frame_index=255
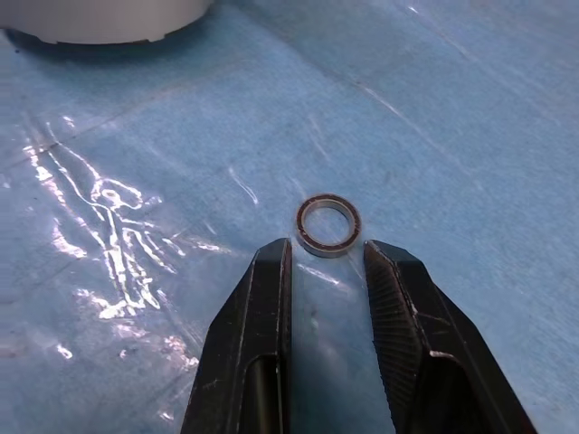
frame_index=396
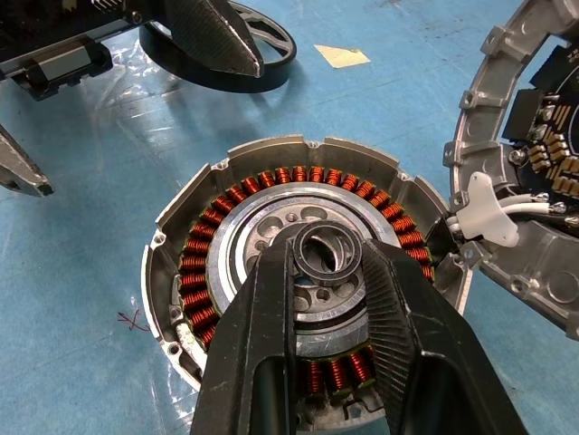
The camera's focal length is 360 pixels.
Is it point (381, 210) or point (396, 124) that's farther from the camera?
Point (396, 124) is further.

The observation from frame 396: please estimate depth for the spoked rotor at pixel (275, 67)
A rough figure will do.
7 inches or so.

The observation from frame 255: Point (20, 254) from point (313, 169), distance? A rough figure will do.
The distance is about 4 inches.

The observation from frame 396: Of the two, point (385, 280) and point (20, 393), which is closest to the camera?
Point (385, 280).

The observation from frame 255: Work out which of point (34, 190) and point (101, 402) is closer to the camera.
point (101, 402)

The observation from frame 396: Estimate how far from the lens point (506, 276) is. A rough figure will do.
Somewhere near 4 inches.

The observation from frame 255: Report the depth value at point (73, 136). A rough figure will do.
Roughly 5 inches.

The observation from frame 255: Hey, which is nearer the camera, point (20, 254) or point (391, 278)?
I'd say point (391, 278).

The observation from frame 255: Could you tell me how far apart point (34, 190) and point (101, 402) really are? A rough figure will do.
Straight line: 3 inches.

